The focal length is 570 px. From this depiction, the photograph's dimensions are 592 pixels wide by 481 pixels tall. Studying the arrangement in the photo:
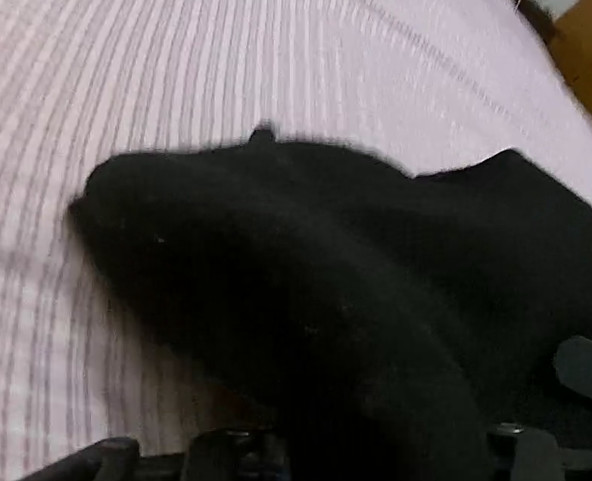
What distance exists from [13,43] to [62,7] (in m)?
0.048

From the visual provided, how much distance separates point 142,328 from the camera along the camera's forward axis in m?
0.191

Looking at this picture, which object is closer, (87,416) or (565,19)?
(87,416)

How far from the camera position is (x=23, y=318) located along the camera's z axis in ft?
0.538

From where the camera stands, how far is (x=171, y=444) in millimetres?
170

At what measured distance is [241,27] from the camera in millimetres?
366

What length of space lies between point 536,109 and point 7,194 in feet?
2.598

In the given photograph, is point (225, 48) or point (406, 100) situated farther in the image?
point (406, 100)

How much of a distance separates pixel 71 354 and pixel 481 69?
684mm

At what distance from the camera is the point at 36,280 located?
6.88 inches

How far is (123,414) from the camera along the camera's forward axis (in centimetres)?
16.7

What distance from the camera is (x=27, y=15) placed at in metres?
0.247

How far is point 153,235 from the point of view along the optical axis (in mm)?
148

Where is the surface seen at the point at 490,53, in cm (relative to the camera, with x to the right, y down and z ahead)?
(29.7, -29.8, 81.3)

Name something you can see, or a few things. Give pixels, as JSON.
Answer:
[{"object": "small black sock-like garment", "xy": [322, 272]}]

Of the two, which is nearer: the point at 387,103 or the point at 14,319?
the point at 14,319

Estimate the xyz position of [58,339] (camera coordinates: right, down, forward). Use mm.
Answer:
(-77, 30, 168)

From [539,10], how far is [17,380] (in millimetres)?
2258
